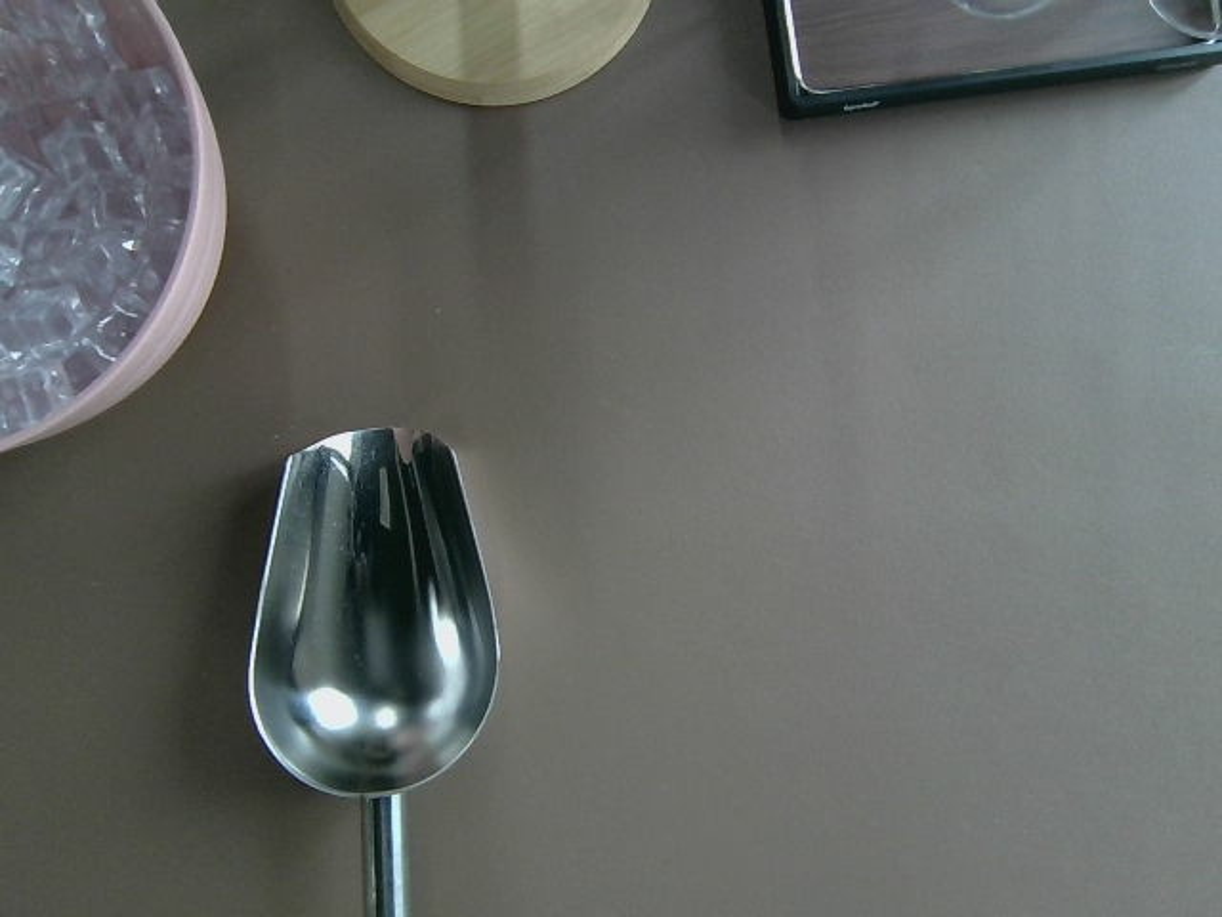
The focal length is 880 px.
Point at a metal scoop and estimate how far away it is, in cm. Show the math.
Location: (373, 614)
Edge pixels: (251, 654), (495, 689)
Size in the image = sqrt((495 - 251)^2 + (689 - 654)^2) = 246 px
Actual size ≈ 9.8 cm
Distance = focal length * actual size / size in the image = 880 * 9.8 / 246 = 35.1 cm
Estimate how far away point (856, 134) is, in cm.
40.1
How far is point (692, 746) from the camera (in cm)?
39.0
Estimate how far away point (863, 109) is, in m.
0.401
